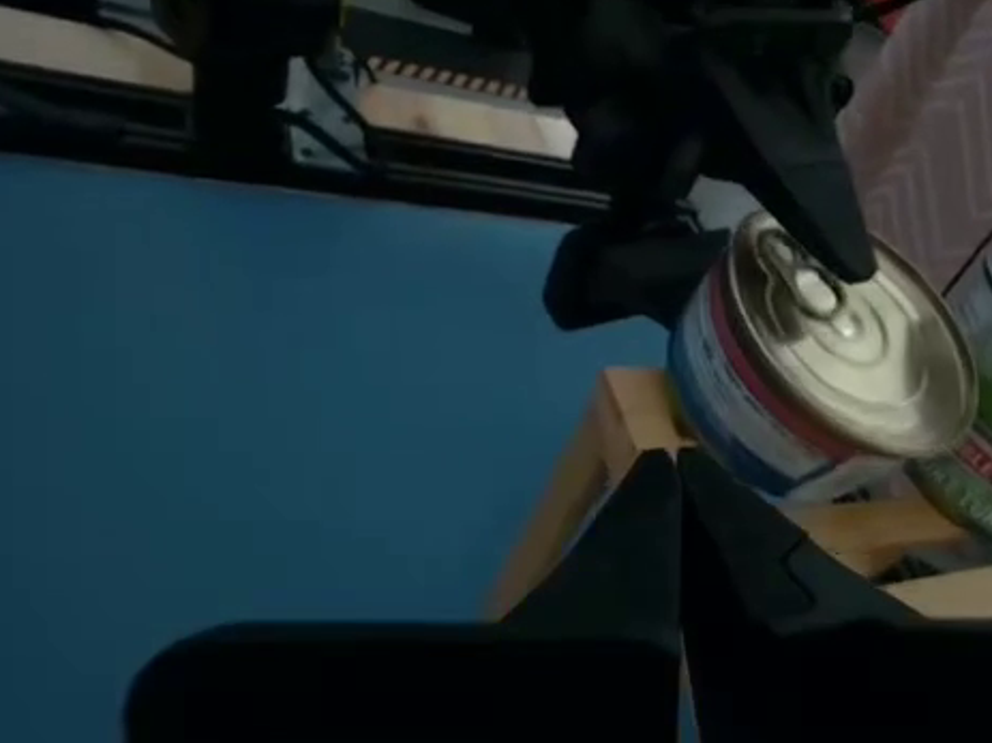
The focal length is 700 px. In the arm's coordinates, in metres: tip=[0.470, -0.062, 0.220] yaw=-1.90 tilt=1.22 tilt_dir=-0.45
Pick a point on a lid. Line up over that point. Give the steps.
Lid: at (888, 362)
Where the gripper would land: below the picture
Gap right in the picture ≈ 0.076 m
Gap up in the picture ≈ 0.071 m
Picture right, in the arm's axes = (cos(yaw), sin(yaw)) = (cos(-1.90), sin(-1.90)) = (-0.323, -0.946)
Picture up, in the arm's axes = (-sin(yaw), cos(yaw)) = (0.946, -0.323)
Move = gap right × picture right + gap up × picture up = 0.076 × (-0.323, -0.946) + 0.071 × (0.946, -0.323) = (0.043, -0.095) m
Goal = tip + move = (0.470, -0.062) + (0.043, -0.095) = (0.513, -0.157) m
Distance to move = √(0.043² + (-0.095)²) = 0.104 m
Lined up before moving (within 0.02 m)? 0.104 ≥ 0.02, so no
